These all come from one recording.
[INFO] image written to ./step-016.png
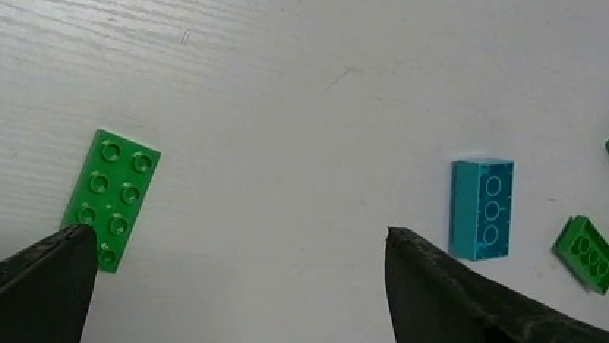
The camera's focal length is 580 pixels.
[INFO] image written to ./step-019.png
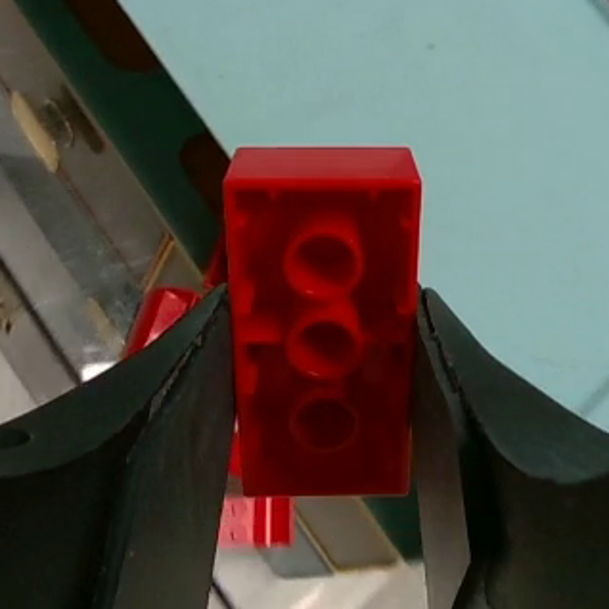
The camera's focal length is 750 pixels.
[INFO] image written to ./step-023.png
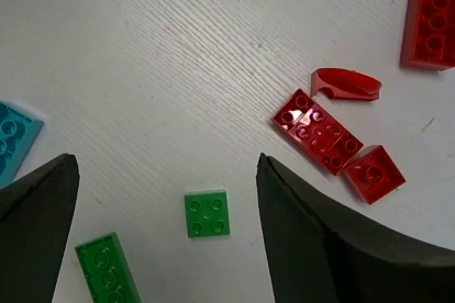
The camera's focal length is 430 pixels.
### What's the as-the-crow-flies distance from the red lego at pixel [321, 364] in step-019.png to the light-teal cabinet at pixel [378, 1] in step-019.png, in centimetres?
Approx. 21.6 cm.

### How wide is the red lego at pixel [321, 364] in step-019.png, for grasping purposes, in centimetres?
Approx. 3.2 cm.

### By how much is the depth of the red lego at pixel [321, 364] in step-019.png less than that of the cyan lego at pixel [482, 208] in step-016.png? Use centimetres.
23.7 cm.

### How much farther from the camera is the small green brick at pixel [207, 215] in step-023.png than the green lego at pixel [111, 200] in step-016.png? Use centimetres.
4.2 cm.

